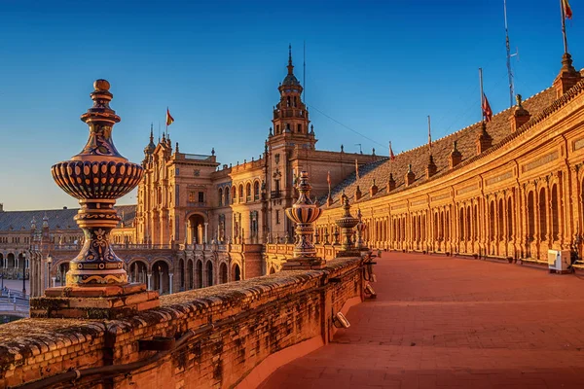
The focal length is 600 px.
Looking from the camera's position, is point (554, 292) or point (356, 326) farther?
point (554, 292)

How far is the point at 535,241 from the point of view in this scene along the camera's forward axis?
75.2 feet

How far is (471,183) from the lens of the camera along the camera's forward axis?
31812 mm

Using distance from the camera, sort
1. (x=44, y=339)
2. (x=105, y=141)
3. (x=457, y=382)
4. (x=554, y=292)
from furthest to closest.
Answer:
(x=554, y=292), (x=457, y=382), (x=105, y=141), (x=44, y=339)

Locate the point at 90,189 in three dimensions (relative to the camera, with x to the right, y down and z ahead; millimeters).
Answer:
(-1767, -47, 5219)

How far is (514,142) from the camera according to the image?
2398 centimetres

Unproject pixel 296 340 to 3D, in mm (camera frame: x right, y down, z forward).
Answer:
(63, 2115, 8609)

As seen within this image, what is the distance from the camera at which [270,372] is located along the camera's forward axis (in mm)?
7477

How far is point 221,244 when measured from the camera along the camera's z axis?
6838 cm

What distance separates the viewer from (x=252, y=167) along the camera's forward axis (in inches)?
3091

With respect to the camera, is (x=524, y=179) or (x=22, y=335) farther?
(x=524, y=179)

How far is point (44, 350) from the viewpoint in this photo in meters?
3.75

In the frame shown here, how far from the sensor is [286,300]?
8.18m

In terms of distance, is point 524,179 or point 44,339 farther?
point 524,179

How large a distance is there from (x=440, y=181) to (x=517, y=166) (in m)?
11.9

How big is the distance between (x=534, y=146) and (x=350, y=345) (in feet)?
50.2

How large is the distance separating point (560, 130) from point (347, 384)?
50.1 feet

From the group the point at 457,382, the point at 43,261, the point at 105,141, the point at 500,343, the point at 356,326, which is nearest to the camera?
the point at 105,141

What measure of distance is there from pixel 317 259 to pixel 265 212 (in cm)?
6323

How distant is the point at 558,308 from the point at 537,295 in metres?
2.13

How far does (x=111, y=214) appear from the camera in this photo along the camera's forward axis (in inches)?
214

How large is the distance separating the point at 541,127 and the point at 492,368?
599 inches

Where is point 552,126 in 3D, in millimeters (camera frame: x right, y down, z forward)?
(8663, -2251, 19844)
